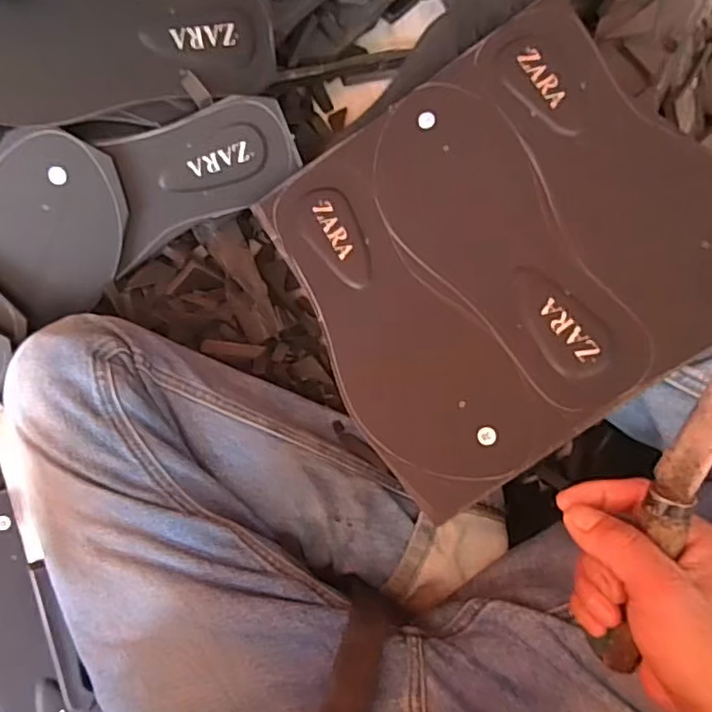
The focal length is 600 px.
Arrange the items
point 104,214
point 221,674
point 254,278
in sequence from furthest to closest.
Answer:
point 254,278 > point 104,214 > point 221,674

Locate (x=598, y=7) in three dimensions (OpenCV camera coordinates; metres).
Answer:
(0.183, -0.267, 0.495)

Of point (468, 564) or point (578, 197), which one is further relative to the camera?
point (468, 564)

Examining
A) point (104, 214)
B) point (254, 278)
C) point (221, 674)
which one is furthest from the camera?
point (254, 278)

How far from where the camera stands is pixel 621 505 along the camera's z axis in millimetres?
324

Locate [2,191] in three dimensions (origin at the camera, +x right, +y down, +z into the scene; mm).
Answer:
(-240, -111, 390)

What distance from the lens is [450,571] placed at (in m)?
0.449

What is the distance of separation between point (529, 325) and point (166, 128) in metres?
0.283

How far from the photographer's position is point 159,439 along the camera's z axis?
379 millimetres

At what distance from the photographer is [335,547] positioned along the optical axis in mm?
438

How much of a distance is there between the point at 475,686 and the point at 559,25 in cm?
43.4

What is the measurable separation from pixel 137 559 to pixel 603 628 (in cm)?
27.2

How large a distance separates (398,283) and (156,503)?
0.215 metres

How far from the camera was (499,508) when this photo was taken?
472 mm

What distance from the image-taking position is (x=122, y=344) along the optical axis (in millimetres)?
391

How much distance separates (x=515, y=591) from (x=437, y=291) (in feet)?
0.682

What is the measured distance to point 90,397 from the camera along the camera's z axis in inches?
14.33

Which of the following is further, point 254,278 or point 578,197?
point 254,278

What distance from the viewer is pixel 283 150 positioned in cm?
44.9

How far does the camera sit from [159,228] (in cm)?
44.6

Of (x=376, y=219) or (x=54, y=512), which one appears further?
(x=376, y=219)

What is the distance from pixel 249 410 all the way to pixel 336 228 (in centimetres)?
14.3

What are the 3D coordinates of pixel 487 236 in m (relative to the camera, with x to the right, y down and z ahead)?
(0.085, -0.078, 0.411)
